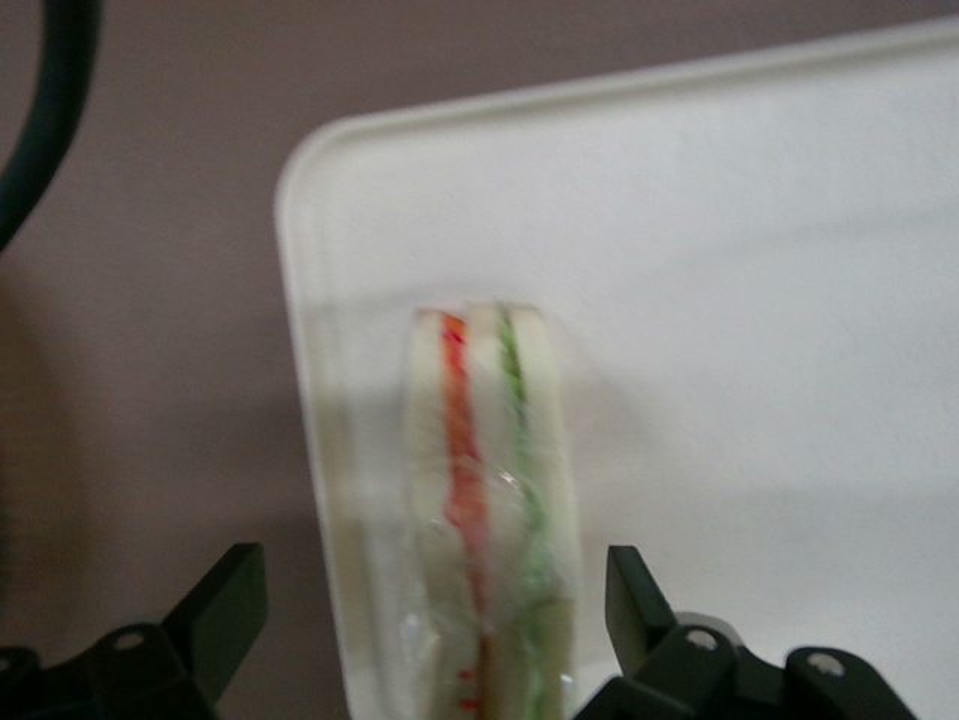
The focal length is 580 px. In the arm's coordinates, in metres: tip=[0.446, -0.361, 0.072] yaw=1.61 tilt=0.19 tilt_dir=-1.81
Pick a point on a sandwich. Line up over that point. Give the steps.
Sandwich: at (487, 509)
Spot straight below the gripper: (440, 554)
Gap right in the picture ≈ 0.013 m
Gap up in the picture ≈ 0.011 m
Picture right, in the arm's axes = (cos(yaw), sin(yaw)) = (cos(1.61), sin(1.61)) = (-0.039, 0.999)
Picture up, in the arm's axes = (-sin(yaw), cos(yaw)) = (-0.999, -0.039)
Move = gap right * picture right + gap up * picture up = 0.013 * (-0.039, 0.999) + 0.011 * (-0.999, -0.039) = (-0.011, 0.013) m
Goal = tip + move = (0.446, -0.361) + (-0.011, 0.013) = (0.435, -0.348) m
Length of the move = sqrt((-0.011)^2 + 0.013^2) = 0.017 m
Lined up before moving (within 0.02 m)? 0.017 < 0.02, so yes
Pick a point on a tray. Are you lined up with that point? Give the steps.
Tray: at (749, 302)
Spot straight below the gripper: (440, 554)
Gap right in the picture ≈ 0.098 m
Gap up in the picture ≈ 0.069 m
Picture right, in the arm's axes = (cos(yaw), sin(yaw)) = (cos(1.61), sin(1.61)) = (-0.039, 0.999)
Picture up, in the arm's axes = (-sin(yaw), cos(yaw)) = (-0.999, -0.039)
Move = gap right * picture right + gap up * picture up = 0.098 * (-0.039, 0.999) + 0.069 * (-0.999, -0.039) = (-0.073, 0.095) m
Goal = tip + move = (0.446, -0.361) + (-0.073, 0.095) = (0.373, -0.266) m
Length of the move = sqrt((-0.073)^2 + 0.095^2) = 0.120 m
Lined up (within 0.02 m)? 0.120 >= 0.02, so no
